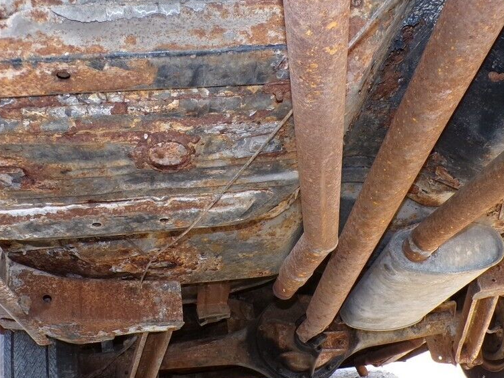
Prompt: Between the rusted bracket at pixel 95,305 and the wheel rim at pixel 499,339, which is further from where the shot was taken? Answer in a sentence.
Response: The wheel rim, it's more distant.

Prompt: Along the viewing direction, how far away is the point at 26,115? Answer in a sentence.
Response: Its depth is about 39.8 inches.

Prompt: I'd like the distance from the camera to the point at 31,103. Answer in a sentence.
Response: That's 39.3 inches.

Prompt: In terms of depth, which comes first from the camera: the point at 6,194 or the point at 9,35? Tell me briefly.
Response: Closer: the point at 9,35

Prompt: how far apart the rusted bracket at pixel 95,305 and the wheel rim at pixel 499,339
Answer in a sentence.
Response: It comes to 55.7 inches.

